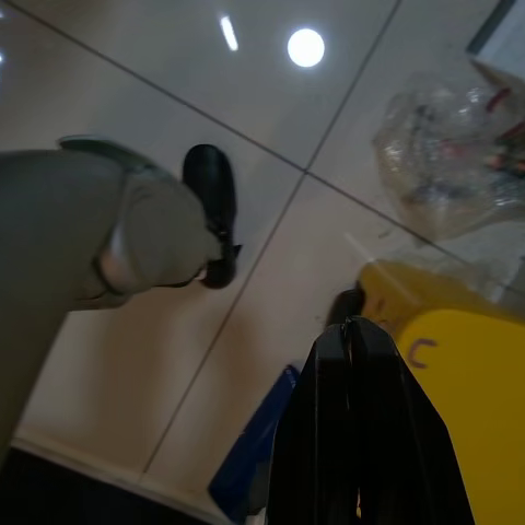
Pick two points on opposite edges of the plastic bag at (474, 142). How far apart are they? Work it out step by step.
True size: about 18.2 cm
Endpoints: (460, 90), (497, 220)
Size in the image = sqrt((497 - 460)^2 + (220 - 90)^2) = 135 px
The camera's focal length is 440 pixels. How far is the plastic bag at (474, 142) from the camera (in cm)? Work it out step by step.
Depth = focal length * true size / size in the image = 440 * 18.2 / 135 = 59.3 cm
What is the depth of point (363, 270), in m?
0.66
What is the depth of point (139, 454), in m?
0.70
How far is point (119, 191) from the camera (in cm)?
24.9
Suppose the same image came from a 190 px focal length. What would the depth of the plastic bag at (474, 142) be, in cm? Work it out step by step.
Depth = focal length * true size / size in the image = 190 * 18.2 / 135 = 25.6 cm
